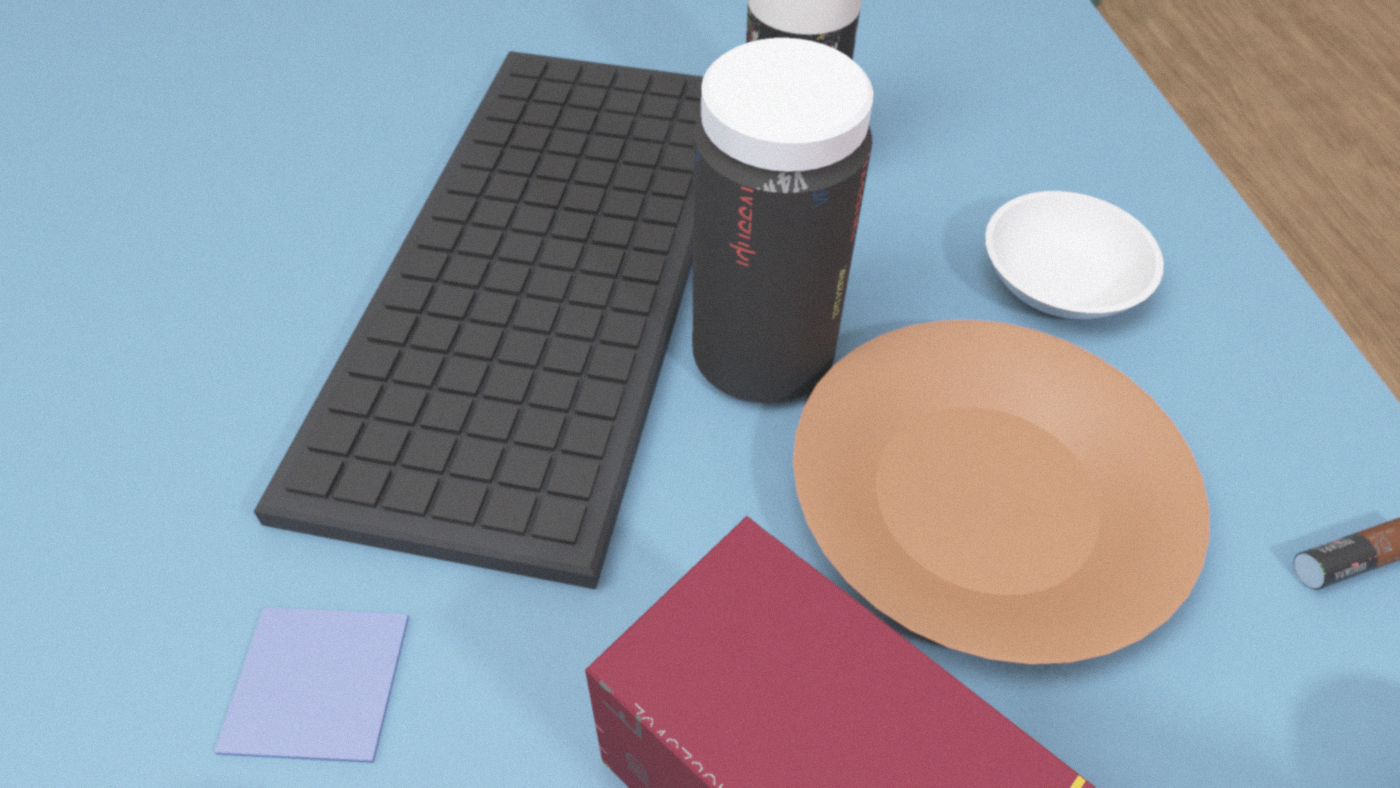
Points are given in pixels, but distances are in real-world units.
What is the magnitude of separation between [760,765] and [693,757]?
0.017 meters

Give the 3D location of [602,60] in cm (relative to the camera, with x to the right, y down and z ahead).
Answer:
(-5.5, -18.8, 57.8)

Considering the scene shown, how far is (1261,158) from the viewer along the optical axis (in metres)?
1.922

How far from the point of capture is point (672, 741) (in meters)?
0.264

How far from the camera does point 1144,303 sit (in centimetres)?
46.6

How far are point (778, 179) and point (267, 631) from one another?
0.772 feet

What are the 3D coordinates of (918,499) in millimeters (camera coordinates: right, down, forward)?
(84, 41, 394)

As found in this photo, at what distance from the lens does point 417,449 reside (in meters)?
0.390

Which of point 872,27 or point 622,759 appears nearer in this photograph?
point 622,759

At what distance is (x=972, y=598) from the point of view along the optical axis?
366mm

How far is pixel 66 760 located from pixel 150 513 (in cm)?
9.4

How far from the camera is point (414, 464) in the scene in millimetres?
386

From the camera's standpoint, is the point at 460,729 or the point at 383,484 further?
the point at 383,484

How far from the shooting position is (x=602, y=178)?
0.489m

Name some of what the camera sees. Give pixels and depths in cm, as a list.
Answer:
- bowl (1073,254): 47.9 cm
- keyboard (512,333): 42.7 cm

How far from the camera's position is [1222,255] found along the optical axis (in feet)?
1.594

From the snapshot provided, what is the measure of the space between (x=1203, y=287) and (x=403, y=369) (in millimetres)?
359

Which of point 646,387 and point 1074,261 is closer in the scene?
point 646,387
